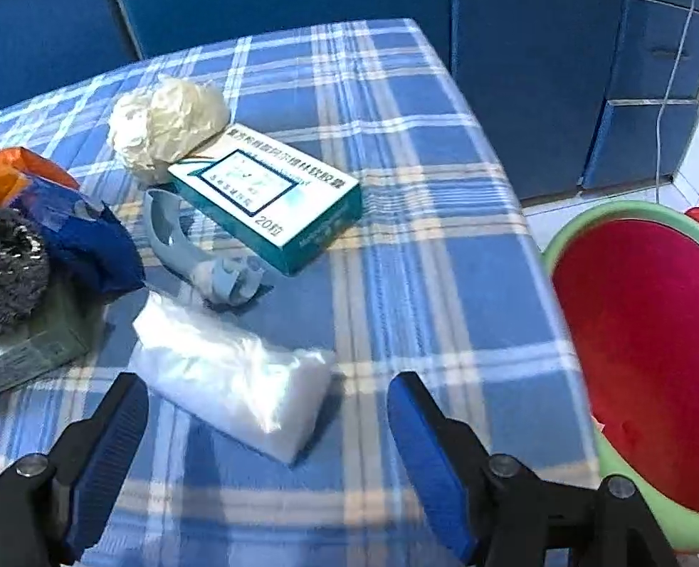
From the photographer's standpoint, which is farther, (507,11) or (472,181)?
(507,11)

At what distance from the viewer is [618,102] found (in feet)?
2.42

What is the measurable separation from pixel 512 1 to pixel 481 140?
0.51 metres

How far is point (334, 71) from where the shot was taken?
290 mm

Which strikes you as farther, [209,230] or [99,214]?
[209,230]

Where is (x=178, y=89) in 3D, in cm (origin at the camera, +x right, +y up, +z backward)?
(-8.5, 10.1, -19.7)

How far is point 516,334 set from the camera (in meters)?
0.16

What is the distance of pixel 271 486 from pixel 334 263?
0.310 ft

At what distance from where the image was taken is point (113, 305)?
17.8 cm

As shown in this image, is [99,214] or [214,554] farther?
[99,214]

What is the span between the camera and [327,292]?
0.18m

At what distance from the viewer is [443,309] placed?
6.62 inches

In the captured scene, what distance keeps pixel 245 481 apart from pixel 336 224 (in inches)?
4.37

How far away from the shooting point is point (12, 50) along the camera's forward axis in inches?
16.05

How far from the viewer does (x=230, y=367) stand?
0.13 metres

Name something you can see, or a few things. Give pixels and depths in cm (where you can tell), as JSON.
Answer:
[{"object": "green box", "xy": [28, 353], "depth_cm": 14.3}, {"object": "teal box", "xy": [267, 193], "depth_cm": 18.6}, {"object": "crumpled white wad", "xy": [167, 122], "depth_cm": 19.5}, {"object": "clear plastic bag", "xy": [235, 378]}]

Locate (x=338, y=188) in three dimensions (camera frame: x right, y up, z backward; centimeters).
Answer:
(-0.4, 4.1, -18.5)

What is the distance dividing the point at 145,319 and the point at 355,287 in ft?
0.27
